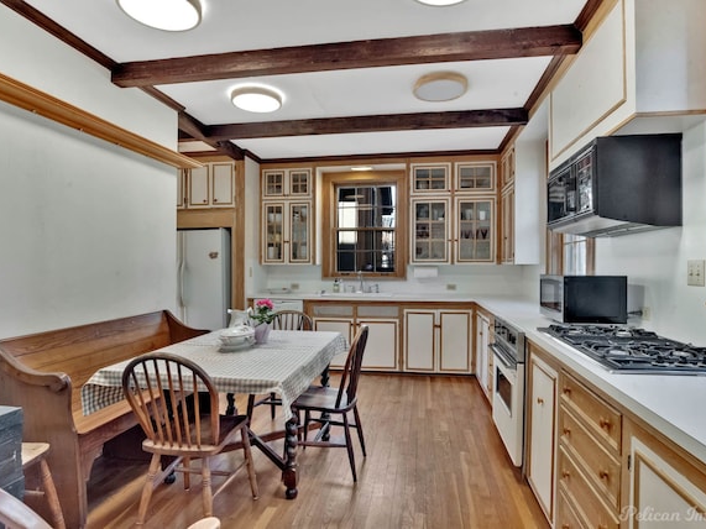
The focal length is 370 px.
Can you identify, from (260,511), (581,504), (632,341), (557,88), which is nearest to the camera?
(581,504)

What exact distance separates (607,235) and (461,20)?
1480mm

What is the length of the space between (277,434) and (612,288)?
2147mm

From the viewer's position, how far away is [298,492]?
207cm

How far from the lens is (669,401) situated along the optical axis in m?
0.96

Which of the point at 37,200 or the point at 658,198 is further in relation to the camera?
the point at 37,200

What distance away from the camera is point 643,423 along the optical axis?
97cm

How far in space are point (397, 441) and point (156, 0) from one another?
289cm

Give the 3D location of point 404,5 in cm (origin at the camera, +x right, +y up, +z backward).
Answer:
(27, 132, -190)

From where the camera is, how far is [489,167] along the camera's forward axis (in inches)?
167

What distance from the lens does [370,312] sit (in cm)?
419

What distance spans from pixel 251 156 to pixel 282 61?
7.63 ft

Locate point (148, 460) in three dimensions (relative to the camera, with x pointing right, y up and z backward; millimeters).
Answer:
(-1328, -1279, -2473)

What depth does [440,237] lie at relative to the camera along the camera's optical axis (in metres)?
4.38

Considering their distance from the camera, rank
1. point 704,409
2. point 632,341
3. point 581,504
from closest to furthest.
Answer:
point 704,409
point 581,504
point 632,341

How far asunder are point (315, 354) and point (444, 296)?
2556 mm

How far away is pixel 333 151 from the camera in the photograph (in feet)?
14.3

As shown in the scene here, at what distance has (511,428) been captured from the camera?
223 centimetres

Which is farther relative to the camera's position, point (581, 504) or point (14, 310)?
point (14, 310)

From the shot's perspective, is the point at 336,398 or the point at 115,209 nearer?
the point at 336,398

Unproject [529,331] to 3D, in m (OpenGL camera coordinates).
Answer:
(0.96, -0.37, -2.01)

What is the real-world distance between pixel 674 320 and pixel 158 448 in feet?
7.99

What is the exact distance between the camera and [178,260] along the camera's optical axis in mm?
4335
